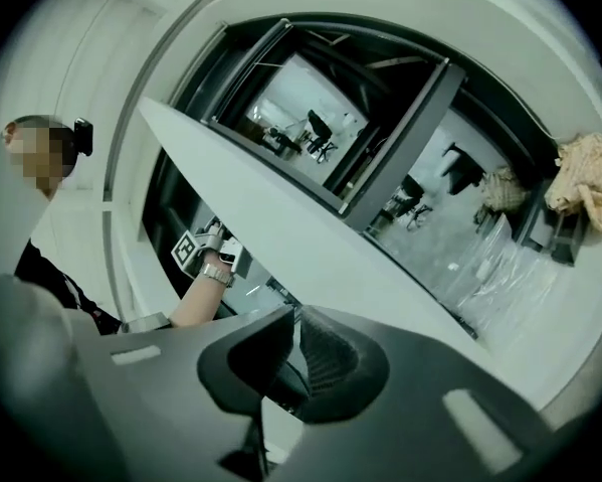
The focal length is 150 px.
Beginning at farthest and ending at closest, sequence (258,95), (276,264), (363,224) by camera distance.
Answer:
(258,95) > (363,224) > (276,264)

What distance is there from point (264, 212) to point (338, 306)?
134 mm

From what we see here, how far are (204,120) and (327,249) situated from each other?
2.607 feet

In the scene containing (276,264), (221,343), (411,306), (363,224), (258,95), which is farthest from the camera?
(258,95)

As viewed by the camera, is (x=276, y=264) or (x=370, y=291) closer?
(x=370, y=291)

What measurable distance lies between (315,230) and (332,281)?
2.18 inches

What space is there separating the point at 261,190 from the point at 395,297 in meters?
0.185

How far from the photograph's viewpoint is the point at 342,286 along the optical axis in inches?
5.93

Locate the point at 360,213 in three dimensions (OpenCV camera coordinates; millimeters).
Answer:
(188, -85, 456)

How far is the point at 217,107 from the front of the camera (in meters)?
0.482

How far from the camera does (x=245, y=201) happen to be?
181mm

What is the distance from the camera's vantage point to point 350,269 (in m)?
0.144

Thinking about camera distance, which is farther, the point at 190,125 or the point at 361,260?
the point at 190,125

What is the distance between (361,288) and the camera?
0.143 meters

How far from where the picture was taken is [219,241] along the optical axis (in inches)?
10.89

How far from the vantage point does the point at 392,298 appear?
13.3 cm

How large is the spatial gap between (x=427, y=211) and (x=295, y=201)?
10.621 feet

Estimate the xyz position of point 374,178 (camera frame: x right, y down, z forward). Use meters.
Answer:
(0.221, -0.186, 0.407)

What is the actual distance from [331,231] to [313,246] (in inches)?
0.96

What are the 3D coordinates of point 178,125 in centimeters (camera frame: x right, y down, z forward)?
(-28.0, -25.7, 23.2)

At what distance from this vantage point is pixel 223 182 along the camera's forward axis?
192mm

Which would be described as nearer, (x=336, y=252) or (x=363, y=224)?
(x=336, y=252)

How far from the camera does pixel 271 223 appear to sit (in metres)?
0.171
